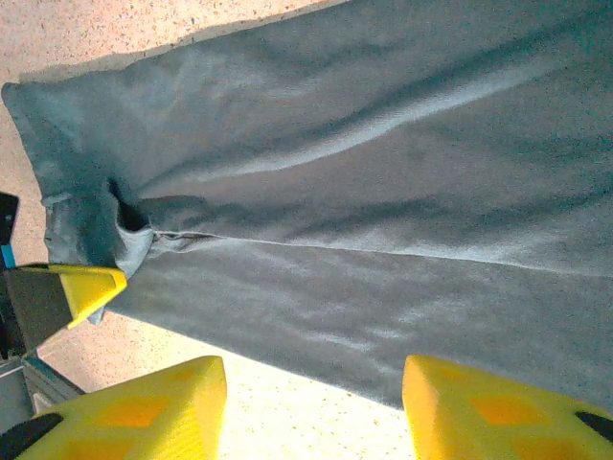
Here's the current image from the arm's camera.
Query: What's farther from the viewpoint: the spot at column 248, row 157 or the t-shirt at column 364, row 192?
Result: That would be the spot at column 248, row 157.
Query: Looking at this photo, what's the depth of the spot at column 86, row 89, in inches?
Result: 13.1 in or so.
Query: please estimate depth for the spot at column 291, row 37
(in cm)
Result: Somewhere near 21.1 cm.
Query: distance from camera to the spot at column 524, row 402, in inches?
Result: Approximately 2.7 in.
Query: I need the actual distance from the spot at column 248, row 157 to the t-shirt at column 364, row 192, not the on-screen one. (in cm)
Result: Estimated: 8.4 cm.
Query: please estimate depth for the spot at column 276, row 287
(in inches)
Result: Estimated at 10.3 in.
